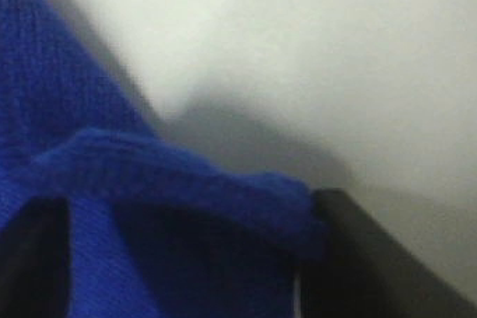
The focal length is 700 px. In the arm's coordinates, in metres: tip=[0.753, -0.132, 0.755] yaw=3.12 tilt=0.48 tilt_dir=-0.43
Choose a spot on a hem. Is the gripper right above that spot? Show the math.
Hem: pixel (175, 187)
Spot straight below the gripper: (200, 233)
Error right in the image ~ 0.001 m
Error up in the image ~ 0.012 m
Image right, in the arm's axes = (cos(yaw), sin(yaw)) = (cos(3.12), sin(3.12)) = (-1.000, 0.022)
Image up, in the arm's axes = (-sin(yaw), cos(yaw)) = (-0.022, -1.000)
Move = error right * image right + error up * image up = 0.001 * (-1.000, 0.022) + 0.012 * (-0.022, -1.000) = (-0.001, -0.012) m
New position = tip + move = (0.753, -0.132) + (-0.001, -0.012) = (0.752, -0.144) m
Length of the move = sqrt((-0.001)**2 + (-0.012)**2) = 0.012 m
Lined up (within 0.02 m)? 0.012 < 0.02, so yes
